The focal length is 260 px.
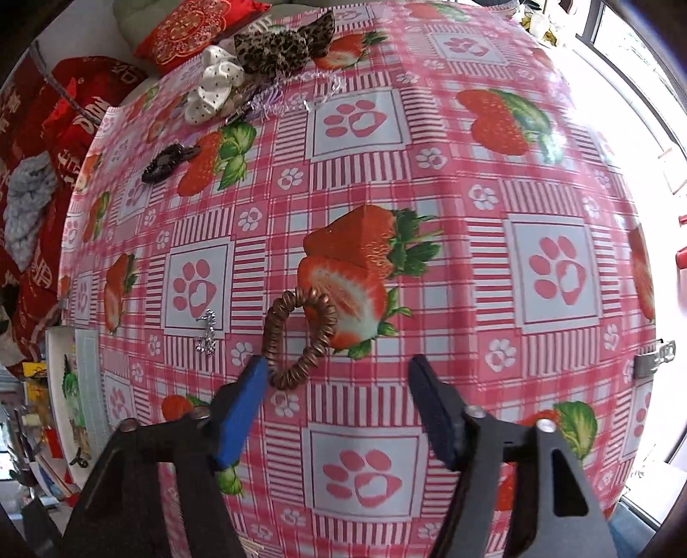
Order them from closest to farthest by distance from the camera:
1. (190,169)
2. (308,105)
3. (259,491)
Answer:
(259,491), (308,105), (190,169)

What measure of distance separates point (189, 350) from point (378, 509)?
175 mm

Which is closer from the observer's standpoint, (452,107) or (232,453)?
(232,453)

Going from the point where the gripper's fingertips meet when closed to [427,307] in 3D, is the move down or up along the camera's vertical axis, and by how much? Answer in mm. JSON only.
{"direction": "up", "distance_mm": 29}

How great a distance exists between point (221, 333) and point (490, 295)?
6.77 inches

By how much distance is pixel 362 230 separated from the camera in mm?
154

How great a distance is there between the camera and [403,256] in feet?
0.480

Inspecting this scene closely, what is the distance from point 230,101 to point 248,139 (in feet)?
0.219

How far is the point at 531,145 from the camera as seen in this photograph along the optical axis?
0.133 metres

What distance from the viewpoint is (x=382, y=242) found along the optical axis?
150 mm

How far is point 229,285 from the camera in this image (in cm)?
17.3

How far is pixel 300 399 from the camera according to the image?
0.150m

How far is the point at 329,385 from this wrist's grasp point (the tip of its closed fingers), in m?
0.024

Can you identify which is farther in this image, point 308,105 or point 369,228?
point 308,105

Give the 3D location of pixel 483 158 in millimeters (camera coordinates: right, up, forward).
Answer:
(99, 91, 142)

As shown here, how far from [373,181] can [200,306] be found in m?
0.150

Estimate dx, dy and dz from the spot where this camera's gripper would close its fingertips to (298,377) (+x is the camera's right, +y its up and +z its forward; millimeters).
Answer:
(-21, -8, 7)

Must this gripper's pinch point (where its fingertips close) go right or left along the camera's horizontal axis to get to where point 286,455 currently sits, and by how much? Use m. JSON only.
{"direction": "left", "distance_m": 0.033}

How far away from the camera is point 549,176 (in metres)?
0.128

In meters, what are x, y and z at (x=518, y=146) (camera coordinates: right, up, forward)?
(0.132, 0.106, 0.136)

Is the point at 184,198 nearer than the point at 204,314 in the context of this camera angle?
No

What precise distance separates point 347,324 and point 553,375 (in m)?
0.132

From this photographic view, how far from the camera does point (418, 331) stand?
13.9 centimetres

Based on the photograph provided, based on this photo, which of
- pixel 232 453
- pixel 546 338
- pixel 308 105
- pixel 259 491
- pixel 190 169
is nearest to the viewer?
pixel 232 453

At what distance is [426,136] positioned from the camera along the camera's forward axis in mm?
153

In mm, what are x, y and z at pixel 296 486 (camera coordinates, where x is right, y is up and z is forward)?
(-27, -129, 141)

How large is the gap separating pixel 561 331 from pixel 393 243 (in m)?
0.120
